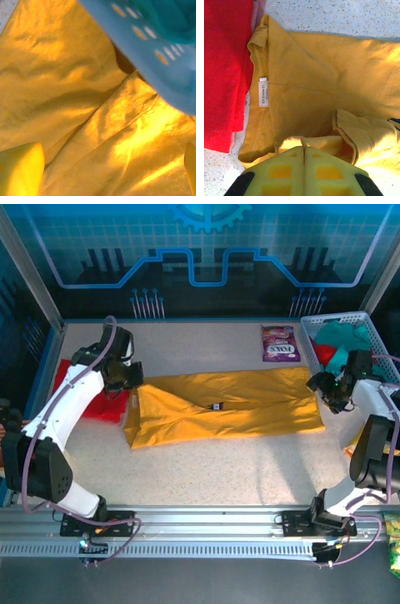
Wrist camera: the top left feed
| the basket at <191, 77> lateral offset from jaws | Right by 0.035 metres. |
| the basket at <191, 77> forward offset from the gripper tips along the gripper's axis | 0.012 metres. |
